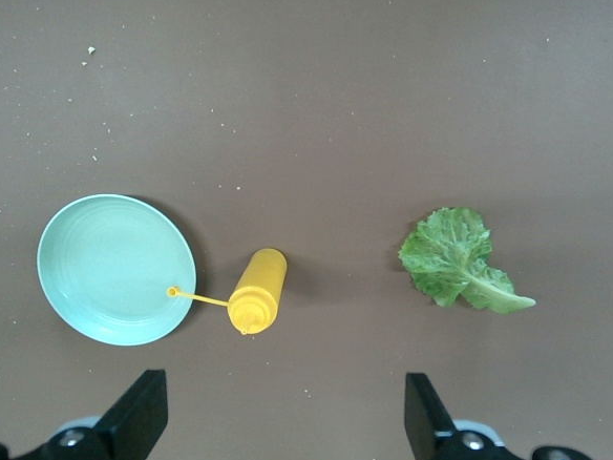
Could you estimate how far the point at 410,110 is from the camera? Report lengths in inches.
18.6 in.
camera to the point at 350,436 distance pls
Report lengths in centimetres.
57.7 cm.
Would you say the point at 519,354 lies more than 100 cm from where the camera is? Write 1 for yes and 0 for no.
0
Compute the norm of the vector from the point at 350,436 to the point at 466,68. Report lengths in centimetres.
51.0 cm.
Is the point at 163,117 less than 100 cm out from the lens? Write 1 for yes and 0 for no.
1
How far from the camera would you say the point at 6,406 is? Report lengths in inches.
23.2 in.
